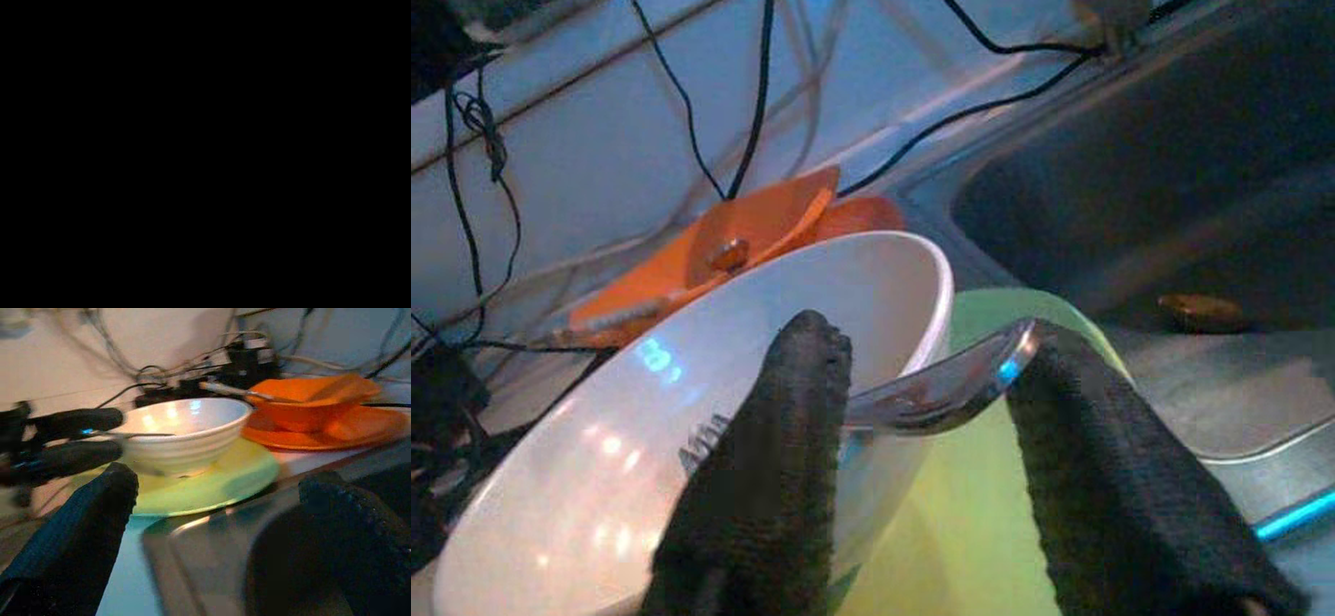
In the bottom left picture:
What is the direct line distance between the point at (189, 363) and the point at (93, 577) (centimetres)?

Roughly 81.1 cm in a straight line.

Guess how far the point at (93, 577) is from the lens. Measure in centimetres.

Looks like 6.7 cm.

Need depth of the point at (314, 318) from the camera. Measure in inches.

I'd say 21.7 in.

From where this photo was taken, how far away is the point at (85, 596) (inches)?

That's 2.5 in.

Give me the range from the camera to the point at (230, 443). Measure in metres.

The depth is 0.266 m.

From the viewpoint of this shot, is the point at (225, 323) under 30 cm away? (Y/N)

N

